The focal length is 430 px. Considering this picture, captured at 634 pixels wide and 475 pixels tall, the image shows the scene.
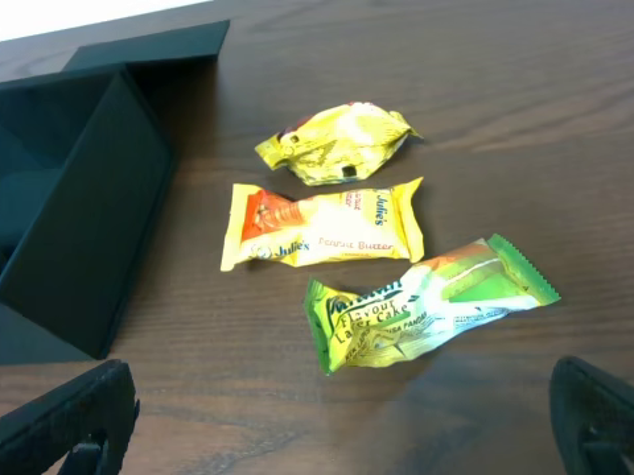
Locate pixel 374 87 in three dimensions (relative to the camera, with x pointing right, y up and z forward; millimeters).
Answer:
(49, 127, 359)

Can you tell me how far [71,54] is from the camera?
52.7cm

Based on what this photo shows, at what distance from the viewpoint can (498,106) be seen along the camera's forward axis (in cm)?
31.4

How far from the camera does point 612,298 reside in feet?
0.69

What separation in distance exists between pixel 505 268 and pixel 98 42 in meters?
0.54

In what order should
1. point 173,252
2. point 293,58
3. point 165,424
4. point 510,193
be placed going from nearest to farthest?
1. point 165,424
2. point 510,193
3. point 173,252
4. point 293,58

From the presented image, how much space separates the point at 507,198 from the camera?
0.858ft

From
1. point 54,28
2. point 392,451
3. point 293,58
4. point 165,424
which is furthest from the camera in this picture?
point 54,28

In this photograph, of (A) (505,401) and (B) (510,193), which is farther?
(B) (510,193)

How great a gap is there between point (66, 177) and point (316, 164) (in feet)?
0.49

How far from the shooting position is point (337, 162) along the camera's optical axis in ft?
0.97

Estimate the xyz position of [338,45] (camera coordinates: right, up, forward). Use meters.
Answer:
(0.022, 0.187, 0.413)

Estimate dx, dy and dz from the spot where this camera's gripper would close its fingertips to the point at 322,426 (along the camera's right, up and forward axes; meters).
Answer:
(-0.001, -0.056, 0.108)

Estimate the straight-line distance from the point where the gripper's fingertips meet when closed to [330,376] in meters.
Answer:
0.13

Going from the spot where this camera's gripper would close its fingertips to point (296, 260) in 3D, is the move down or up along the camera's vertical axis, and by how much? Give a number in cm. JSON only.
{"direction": "up", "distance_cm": 2.1}

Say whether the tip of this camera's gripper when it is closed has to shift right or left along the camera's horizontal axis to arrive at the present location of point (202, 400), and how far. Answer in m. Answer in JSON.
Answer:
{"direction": "left", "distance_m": 0.063}

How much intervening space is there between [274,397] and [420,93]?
0.26 m

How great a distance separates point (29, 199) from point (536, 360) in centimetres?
38.5

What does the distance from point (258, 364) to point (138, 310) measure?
9.1cm

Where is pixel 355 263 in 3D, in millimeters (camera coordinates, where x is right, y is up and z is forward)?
(24, -15, 255)

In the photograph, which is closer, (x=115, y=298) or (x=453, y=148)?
(x=115, y=298)

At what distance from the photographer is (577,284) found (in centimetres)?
21.8

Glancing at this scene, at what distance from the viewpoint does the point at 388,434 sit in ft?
0.64

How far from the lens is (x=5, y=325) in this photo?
0.697ft

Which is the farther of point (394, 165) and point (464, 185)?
point (394, 165)

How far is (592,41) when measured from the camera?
0.34 metres

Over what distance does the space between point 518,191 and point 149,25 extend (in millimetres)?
488
